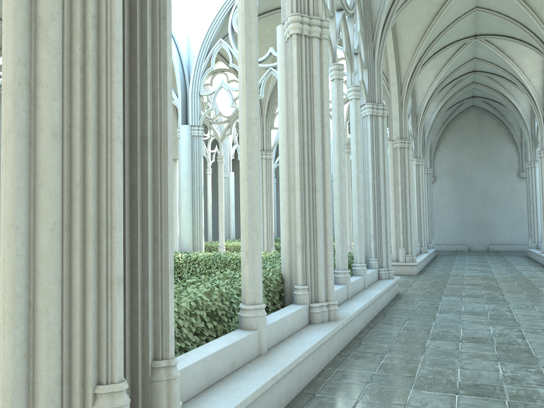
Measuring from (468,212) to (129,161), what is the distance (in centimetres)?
2546

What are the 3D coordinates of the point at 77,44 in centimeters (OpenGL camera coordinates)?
(-90, 74, -218)

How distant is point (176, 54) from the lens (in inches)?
477

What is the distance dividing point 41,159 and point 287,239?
13.1ft

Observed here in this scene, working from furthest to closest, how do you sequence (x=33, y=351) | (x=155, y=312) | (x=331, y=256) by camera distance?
(x=331, y=256)
(x=155, y=312)
(x=33, y=351)

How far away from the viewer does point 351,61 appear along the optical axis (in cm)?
868

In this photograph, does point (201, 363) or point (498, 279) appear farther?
point (498, 279)

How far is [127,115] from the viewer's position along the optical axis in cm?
255

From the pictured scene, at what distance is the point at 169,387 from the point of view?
250 cm

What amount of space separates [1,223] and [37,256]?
0.68 ft

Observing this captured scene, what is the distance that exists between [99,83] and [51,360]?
1.27m

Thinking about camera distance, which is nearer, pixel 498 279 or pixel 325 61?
pixel 325 61

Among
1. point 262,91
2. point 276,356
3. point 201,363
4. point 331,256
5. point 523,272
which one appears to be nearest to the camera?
point 201,363

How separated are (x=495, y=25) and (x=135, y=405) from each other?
15.6 metres

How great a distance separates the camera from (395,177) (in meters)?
14.4

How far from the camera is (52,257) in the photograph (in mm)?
2091

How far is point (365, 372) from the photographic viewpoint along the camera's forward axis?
4.80 metres

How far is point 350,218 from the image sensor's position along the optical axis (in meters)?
15.0

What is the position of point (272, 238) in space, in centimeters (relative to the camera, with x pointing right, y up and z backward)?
(3, -116, -1599)

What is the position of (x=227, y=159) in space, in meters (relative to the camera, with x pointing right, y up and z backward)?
(-2.08, 2.08, -21.79)

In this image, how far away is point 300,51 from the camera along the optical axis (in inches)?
225

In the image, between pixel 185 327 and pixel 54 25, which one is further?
pixel 185 327

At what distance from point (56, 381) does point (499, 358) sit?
477 cm
